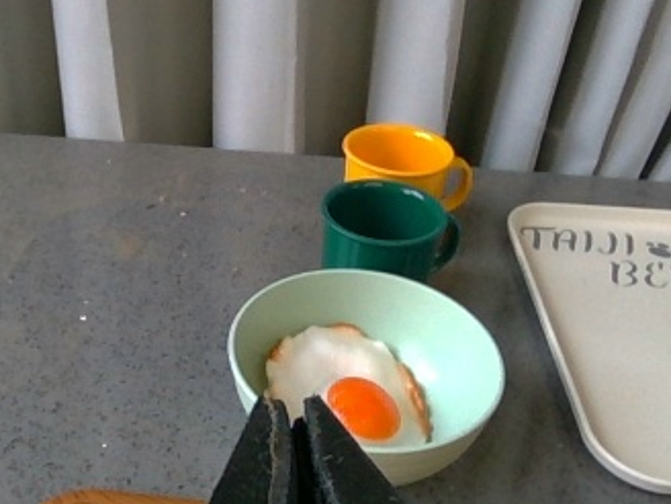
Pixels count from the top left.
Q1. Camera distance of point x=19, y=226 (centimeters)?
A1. The camera is 55.9 centimeters from point x=19, y=226.

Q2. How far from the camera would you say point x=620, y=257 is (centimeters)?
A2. About 60.6 centimeters from the camera.

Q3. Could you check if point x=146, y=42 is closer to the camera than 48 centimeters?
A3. no

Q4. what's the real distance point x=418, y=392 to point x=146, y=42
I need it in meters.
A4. Best guess: 0.381 meters.

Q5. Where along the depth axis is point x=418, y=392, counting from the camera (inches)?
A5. 17.2 inches.

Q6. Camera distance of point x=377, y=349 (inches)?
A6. 17.6 inches, roughly.

